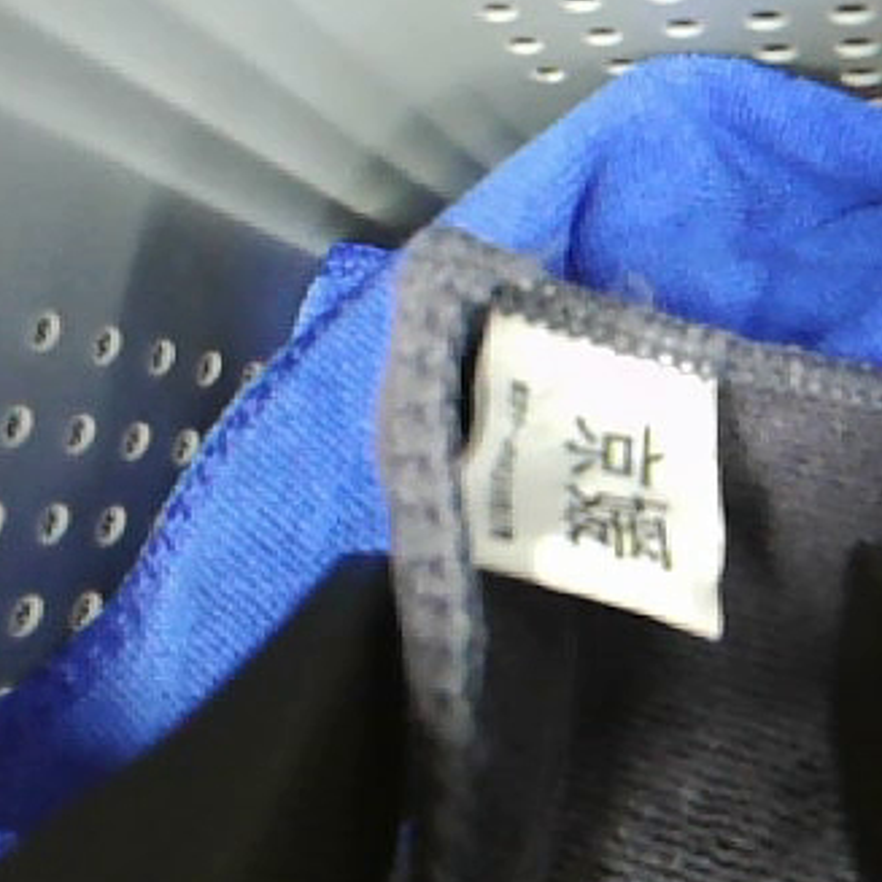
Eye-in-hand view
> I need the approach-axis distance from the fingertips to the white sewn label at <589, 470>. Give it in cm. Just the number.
0.9
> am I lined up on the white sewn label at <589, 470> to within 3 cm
yes
